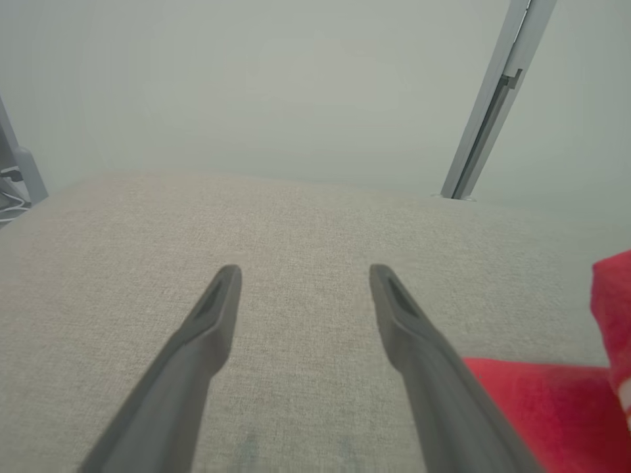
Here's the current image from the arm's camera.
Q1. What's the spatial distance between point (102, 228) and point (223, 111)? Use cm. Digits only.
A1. 43.4

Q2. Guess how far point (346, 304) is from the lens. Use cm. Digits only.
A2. 23.8

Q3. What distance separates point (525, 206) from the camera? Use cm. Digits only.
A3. 74.0

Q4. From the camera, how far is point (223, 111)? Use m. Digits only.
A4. 0.653

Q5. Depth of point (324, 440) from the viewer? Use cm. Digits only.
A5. 16.1

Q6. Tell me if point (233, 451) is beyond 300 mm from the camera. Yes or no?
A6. No

